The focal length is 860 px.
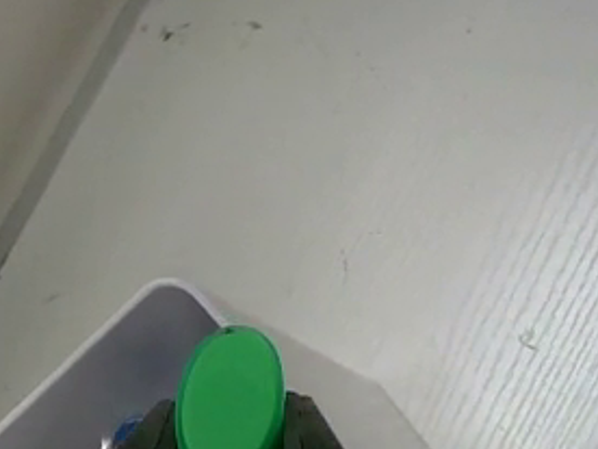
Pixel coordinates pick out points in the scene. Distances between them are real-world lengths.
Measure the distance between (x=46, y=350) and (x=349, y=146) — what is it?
0.533ft

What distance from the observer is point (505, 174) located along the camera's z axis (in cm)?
31.3

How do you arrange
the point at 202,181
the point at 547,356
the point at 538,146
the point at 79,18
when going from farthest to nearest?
the point at 79,18 > the point at 202,181 > the point at 538,146 > the point at 547,356

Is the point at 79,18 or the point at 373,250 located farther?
the point at 79,18

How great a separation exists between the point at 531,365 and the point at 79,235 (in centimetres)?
20.9

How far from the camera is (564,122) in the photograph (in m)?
0.311

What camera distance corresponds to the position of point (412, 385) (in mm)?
303

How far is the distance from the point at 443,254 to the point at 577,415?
73mm

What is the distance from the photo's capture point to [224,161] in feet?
1.201

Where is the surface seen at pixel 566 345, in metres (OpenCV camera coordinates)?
(0.089, 0.041, 0.286)

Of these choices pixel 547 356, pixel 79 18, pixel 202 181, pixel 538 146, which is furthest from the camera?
pixel 79 18

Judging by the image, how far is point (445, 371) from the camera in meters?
0.300

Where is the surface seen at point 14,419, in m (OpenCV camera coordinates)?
(-0.068, 0.046, 0.199)

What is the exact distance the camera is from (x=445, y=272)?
1.021 feet

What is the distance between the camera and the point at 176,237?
14.37 inches

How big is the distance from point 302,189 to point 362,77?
5.1 cm

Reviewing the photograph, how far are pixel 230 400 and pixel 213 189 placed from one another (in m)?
0.251

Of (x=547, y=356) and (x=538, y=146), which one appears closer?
(x=547, y=356)

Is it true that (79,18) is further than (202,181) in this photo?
Yes

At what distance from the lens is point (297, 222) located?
0.342 m

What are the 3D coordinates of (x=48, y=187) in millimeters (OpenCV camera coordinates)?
(-119, -17, 406)

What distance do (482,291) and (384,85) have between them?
3.69 inches

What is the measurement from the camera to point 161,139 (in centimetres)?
38.5
